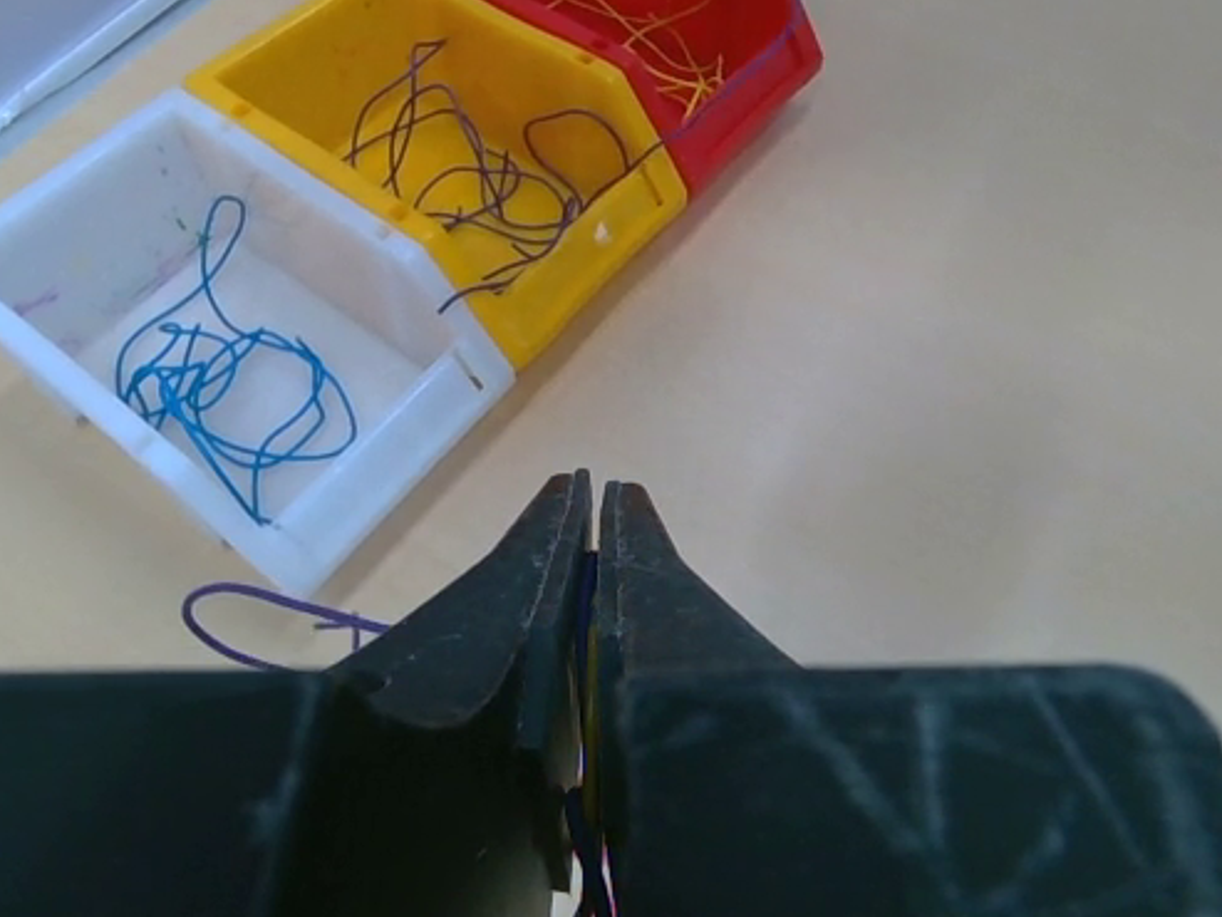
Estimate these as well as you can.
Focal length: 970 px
Compared with the yellow bin at (320,85), the white bin at (78,258) sits to the left in the photo.
The yellow bin at (320,85) is the target; the vertical direction the white bin at (78,258) needs to travel in the image is up.
